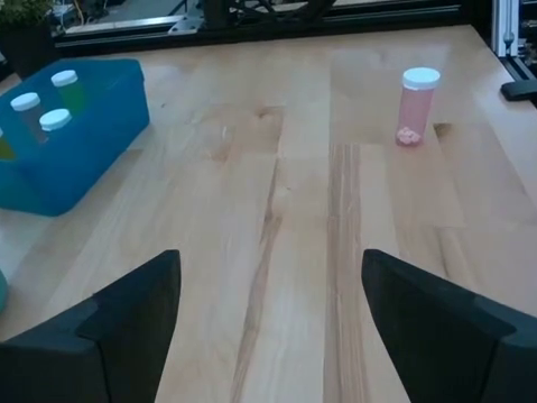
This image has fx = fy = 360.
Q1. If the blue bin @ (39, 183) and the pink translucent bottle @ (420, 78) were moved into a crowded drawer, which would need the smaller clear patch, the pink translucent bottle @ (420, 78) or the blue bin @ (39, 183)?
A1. The pink translucent bottle

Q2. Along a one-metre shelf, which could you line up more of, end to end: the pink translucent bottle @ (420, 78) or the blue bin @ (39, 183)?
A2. The pink translucent bottle

